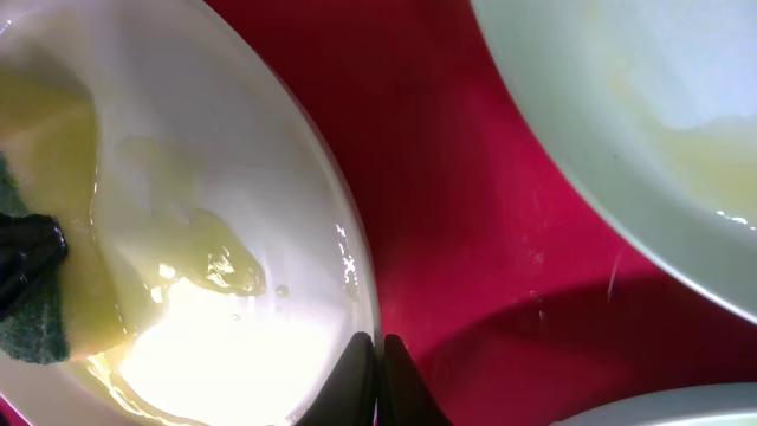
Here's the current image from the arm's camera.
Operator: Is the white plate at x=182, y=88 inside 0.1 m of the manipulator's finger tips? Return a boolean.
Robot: True
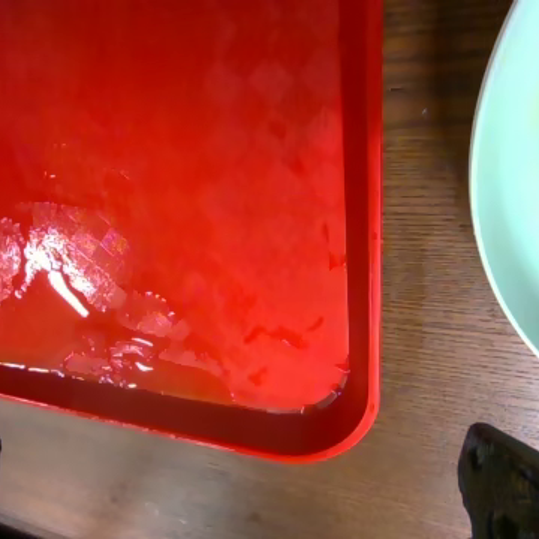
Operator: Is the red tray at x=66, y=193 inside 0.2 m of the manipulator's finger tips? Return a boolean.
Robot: True
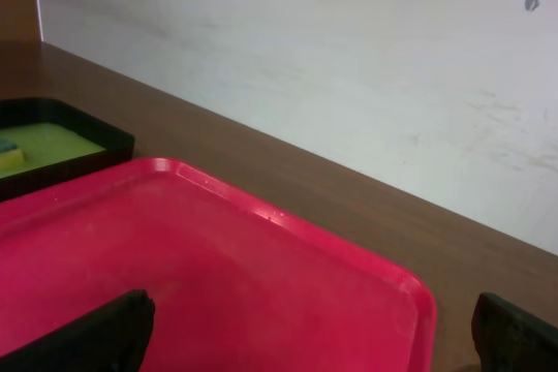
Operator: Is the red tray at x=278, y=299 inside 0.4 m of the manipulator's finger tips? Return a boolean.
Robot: True
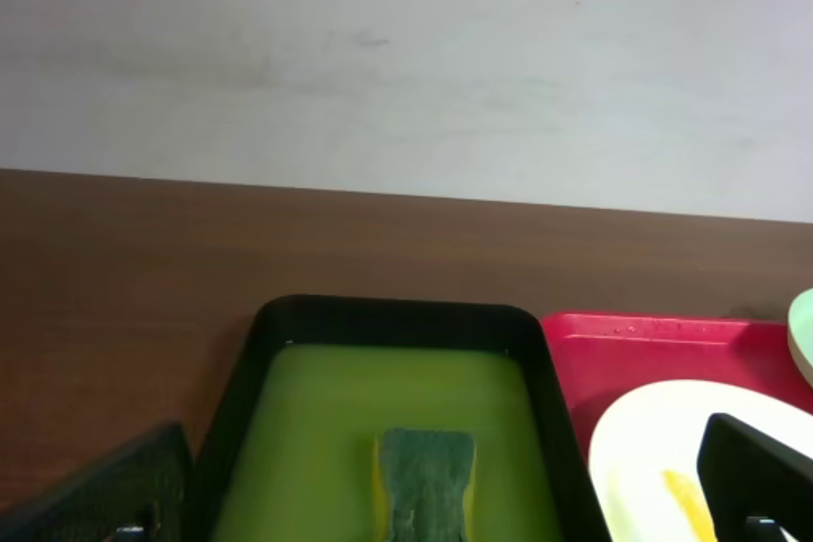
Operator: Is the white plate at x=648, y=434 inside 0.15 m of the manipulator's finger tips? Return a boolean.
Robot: False
